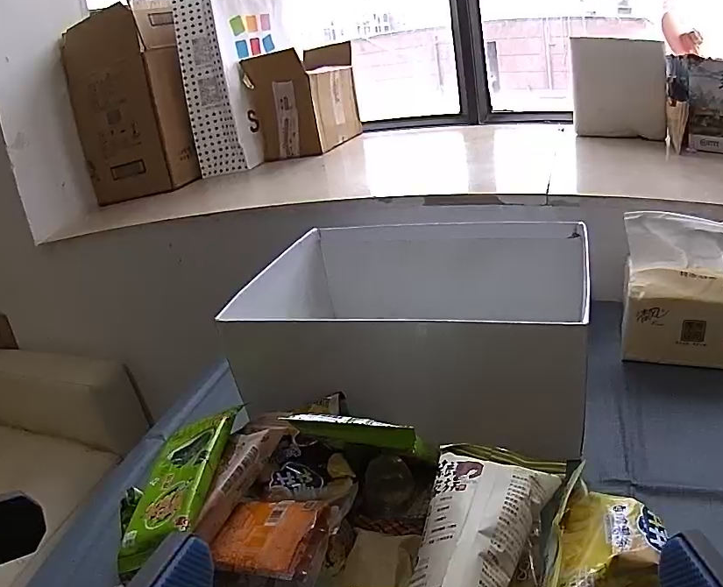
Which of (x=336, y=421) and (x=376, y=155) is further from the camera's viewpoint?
(x=376, y=155)

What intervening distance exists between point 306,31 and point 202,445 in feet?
3.481

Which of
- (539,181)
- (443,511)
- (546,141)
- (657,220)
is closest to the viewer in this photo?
(443,511)

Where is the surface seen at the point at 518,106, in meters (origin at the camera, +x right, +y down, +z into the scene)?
(0.319, -0.409, 1.072)

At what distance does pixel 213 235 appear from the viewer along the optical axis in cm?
75.1

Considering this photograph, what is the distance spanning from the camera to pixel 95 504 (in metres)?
0.425

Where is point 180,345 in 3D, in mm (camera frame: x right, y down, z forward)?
(-310, 80, 883)

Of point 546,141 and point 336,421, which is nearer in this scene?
point 336,421

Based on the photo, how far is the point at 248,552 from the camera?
30.0cm

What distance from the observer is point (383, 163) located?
0.815 metres

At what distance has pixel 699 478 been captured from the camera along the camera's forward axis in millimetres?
324

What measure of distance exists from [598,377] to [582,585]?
267 mm

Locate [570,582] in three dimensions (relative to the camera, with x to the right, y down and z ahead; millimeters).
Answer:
(104, 144, 229)

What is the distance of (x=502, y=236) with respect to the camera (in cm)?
52.5

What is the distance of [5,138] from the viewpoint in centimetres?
83.2

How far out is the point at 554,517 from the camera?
269mm

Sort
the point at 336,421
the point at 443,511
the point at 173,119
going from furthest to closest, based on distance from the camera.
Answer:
the point at 173,119 → the point at 336,421 → the point at 443,511

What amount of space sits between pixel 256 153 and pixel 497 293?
63.9 centimetres

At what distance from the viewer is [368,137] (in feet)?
3.526

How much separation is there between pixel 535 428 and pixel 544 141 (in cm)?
61.5

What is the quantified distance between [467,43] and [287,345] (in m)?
0.869

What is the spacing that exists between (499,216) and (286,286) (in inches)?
9.76

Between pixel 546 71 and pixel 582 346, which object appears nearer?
pixel 582 346
